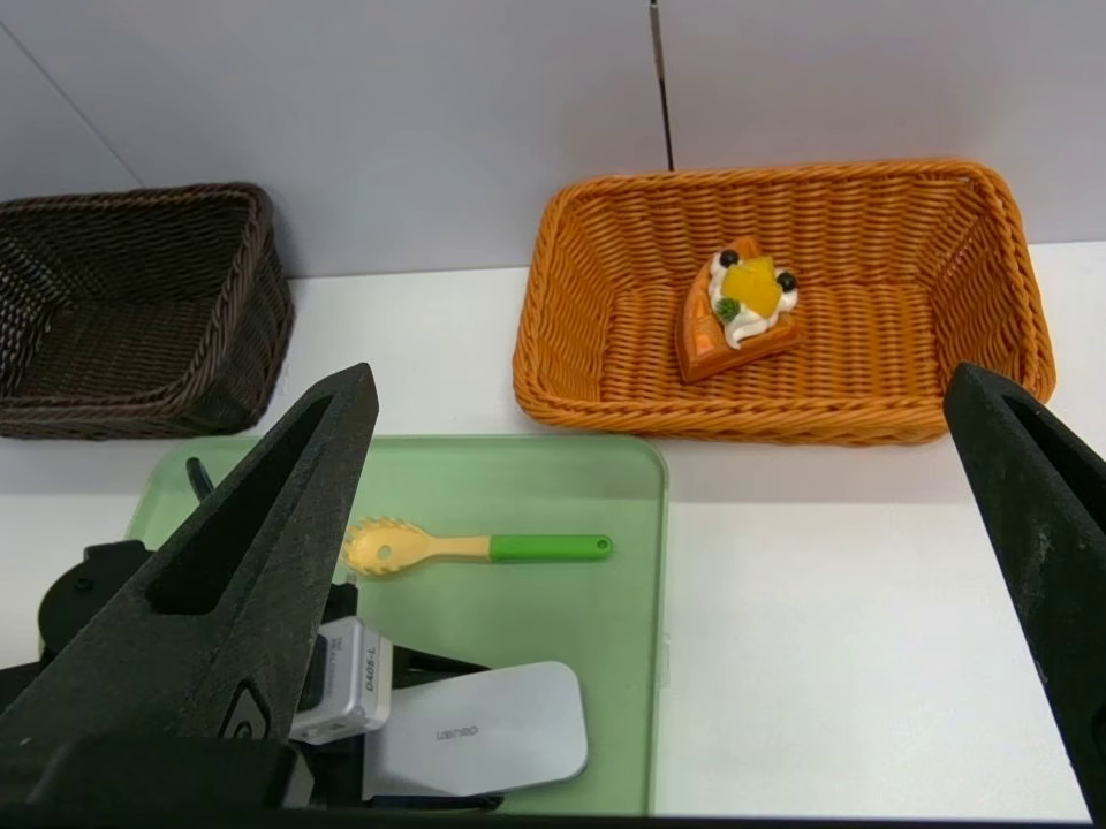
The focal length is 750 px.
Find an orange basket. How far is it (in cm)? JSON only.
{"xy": [1004, 208], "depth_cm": 44.9}
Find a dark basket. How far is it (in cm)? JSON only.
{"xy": [230, 219], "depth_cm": 56.7}
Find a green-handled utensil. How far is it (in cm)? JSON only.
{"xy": [477, 546], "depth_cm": 46.9}
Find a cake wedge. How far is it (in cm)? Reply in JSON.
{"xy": [740, 311], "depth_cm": 46.8}
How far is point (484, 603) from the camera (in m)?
0.46
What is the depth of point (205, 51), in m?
0.47
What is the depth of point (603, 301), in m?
0.55
